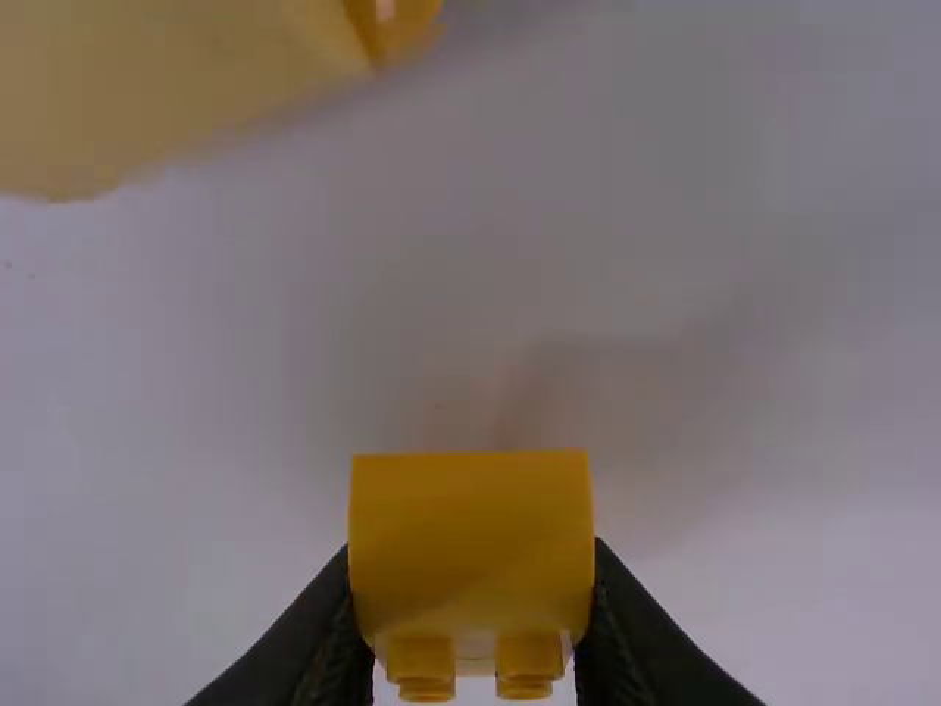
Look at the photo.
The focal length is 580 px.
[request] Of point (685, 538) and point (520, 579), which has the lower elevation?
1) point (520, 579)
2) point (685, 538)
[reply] 2
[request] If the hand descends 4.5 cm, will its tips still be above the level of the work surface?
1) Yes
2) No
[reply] 2
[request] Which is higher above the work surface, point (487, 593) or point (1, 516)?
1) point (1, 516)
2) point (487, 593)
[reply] 2
